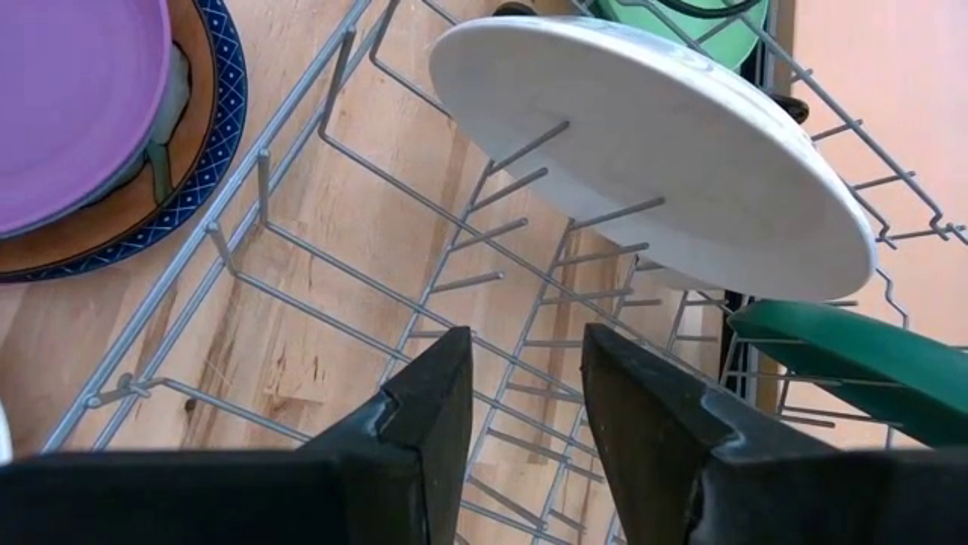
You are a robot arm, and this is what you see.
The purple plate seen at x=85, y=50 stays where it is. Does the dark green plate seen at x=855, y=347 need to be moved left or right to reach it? Left
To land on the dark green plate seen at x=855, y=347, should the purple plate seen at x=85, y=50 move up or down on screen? Down
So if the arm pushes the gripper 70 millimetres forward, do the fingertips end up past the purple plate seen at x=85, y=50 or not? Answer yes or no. No
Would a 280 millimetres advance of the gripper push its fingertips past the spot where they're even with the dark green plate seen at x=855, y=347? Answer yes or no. Yes
